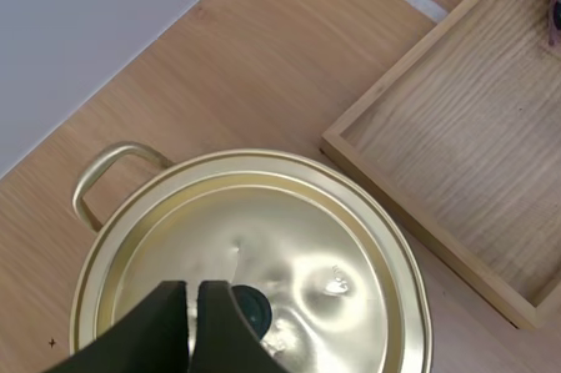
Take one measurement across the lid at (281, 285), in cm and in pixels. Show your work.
Physical size ≈ 16.5 cm
Edges: (103, 226), (430, 335)
Size in pixels = sqrt((430 - 103)^2 + (335 - 226)^2) = 345 px
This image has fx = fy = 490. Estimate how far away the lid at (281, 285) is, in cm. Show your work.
Distance from the camera = focal length * physical size / size in pixels = 490 * 16.5 / 345 = 23.4 cm
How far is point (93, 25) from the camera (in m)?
0.306
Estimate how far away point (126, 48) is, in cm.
34.6
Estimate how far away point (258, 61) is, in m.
0.346
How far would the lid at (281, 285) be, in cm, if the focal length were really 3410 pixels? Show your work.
Distance from the camera = focal length * physical size / size in pixels = 3410 * 16.5 / 345 = 163.1 cm
